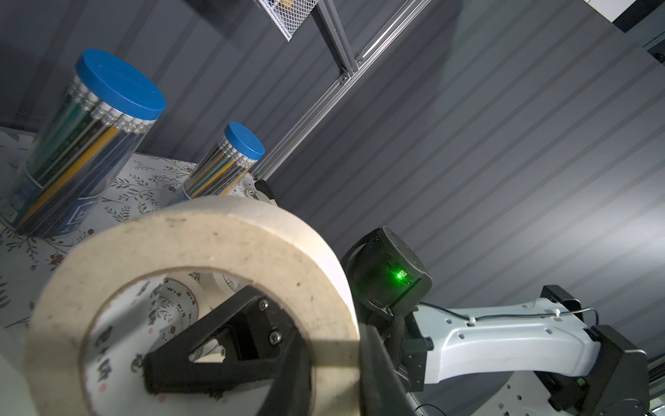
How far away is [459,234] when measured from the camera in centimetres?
63.9

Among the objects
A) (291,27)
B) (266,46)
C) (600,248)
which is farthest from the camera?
(600,248)

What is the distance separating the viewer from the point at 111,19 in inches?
12.23

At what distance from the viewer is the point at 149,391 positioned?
0.10 meters

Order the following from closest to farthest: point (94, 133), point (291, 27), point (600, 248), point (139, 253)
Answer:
point (139, 253), point (94, 133), point (291, 27), point (600, 248)

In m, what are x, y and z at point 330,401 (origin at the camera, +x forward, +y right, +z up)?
(0.076, -0.001, -0.059)

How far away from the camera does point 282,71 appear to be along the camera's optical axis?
559 mm

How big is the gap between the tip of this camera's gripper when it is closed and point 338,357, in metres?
0.02

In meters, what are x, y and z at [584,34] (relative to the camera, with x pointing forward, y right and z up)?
(0.548, 0.594, 0.382)

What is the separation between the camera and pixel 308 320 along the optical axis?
0.07 meters

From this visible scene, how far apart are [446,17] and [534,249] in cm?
61.8

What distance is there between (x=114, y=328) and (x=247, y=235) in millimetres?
63

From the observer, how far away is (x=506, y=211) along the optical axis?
60.2 cm

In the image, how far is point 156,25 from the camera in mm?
345

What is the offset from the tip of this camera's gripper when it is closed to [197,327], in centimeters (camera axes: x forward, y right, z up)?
(3.2, -7.3, -1.1)

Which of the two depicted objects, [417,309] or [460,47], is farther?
[460,47]

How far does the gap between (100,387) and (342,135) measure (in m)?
0.72

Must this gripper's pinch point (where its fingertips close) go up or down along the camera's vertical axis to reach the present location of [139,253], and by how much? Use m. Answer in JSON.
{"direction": "up", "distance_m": 0.038}

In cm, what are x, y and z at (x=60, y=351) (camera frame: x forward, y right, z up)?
(6.9, -8.1, -4.0)

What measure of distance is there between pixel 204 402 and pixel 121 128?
245mm

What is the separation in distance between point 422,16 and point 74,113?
2.570ft

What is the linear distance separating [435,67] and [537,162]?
34.9 centimetres

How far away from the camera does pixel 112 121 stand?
0.717 ft

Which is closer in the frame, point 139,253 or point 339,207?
point 139,253

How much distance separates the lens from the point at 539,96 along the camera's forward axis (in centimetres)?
57.6

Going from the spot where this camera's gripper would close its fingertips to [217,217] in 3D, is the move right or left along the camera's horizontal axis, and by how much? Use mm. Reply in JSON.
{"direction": "left", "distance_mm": 31}

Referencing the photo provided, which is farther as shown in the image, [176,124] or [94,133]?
[176,124]
